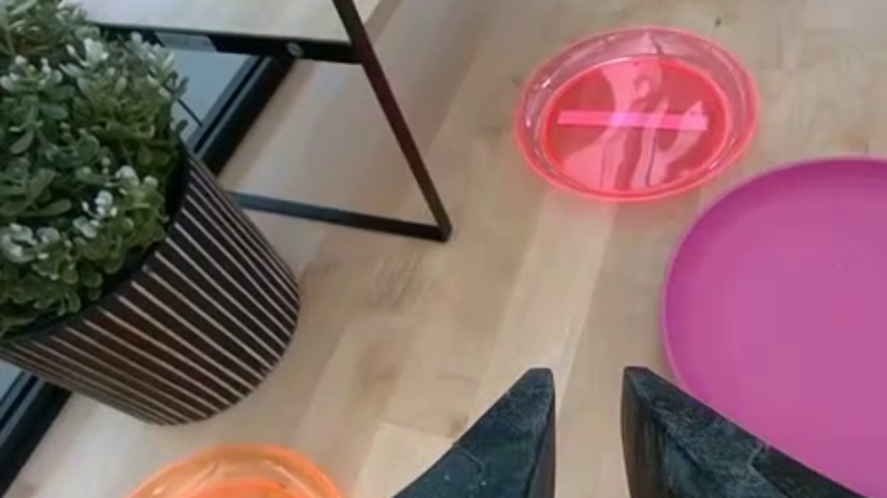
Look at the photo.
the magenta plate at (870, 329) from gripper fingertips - 25.3 cm
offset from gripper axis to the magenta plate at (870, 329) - 15.9 cm right / 6.4 cm down
